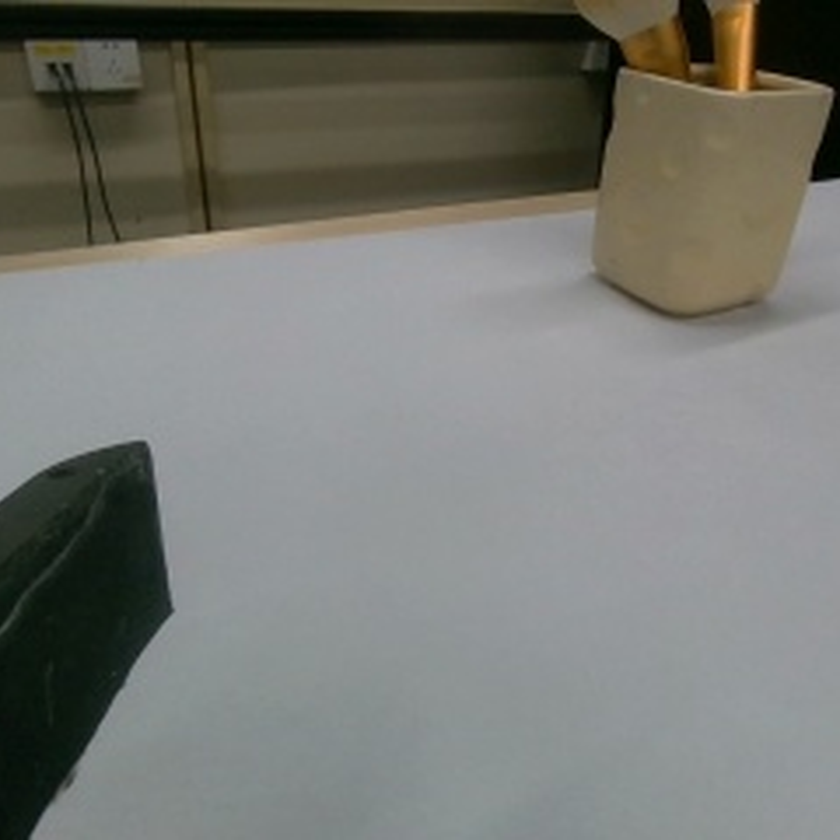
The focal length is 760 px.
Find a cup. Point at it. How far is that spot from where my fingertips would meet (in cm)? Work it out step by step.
Where the fingertips would meet: at (506, 471), depth ≈ 11.4 cm
Cup: at (712, 148), depth ≈ 33.7 cm
Forward = object depth - fingertip depth = 33.7 - 11.4 = 22.3 cm
Right of the fingertips ≈ 11.0 cm
Down from the fingertips ≈ -12.9 cm
Total distance = √(forward² + right² + down²) = √(22.3² + 11.0² + (-12.9)²) = 28.0 cm
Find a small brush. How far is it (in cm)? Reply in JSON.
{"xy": [656, 36], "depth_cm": 35.3}
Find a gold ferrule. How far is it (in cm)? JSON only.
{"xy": [743, 54], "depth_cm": 34.4}
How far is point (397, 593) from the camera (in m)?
0.216
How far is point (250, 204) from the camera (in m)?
1.543
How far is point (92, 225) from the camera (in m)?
1.400
